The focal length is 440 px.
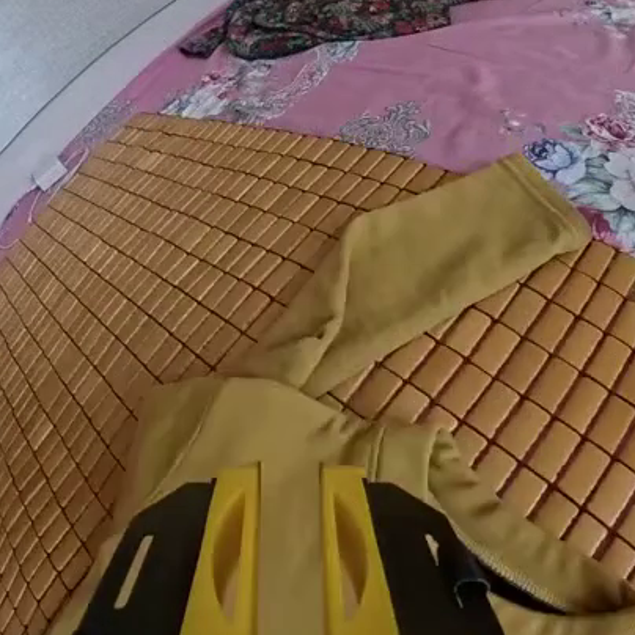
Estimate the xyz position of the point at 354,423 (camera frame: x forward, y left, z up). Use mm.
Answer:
(311, -27, -74)

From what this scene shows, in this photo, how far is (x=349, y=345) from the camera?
343 mm

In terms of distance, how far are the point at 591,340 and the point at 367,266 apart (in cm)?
18.9

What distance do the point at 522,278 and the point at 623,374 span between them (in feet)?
0.36

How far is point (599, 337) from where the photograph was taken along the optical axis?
1.017ft

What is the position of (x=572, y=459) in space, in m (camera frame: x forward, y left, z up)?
(0.266, -0.177, -0.085)

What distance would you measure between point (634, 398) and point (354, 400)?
8.30 inches

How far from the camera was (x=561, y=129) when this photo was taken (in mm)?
455

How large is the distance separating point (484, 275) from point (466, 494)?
177 mm

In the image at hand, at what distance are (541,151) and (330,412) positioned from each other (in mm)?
363

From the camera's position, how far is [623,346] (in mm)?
301

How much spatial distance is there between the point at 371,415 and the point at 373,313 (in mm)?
82

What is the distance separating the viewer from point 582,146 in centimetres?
43.3

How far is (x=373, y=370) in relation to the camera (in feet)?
1.13

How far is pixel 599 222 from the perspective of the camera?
1.223 feet

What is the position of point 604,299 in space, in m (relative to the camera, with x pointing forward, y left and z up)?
(0.327, -0.230, 0.030)

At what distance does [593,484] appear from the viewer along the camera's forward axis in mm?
252

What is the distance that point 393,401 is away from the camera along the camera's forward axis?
324mm
